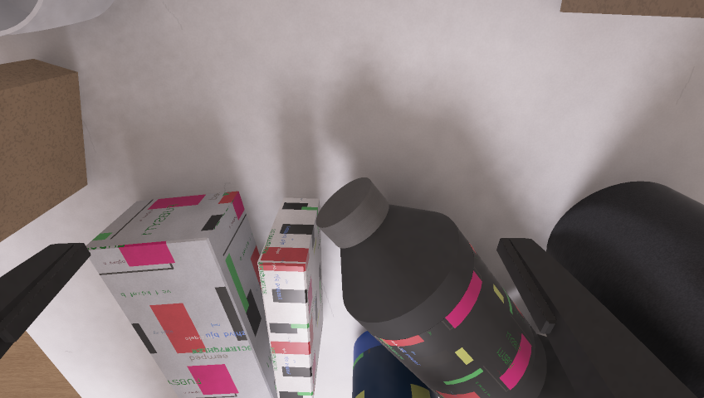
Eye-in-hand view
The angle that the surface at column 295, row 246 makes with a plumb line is 0°.
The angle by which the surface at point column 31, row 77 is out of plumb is 0°.
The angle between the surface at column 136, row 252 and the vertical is 90°.
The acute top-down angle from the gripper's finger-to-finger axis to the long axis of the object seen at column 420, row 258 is 52°.
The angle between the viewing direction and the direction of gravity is 30°.
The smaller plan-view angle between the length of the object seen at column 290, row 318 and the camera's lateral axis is 89°.
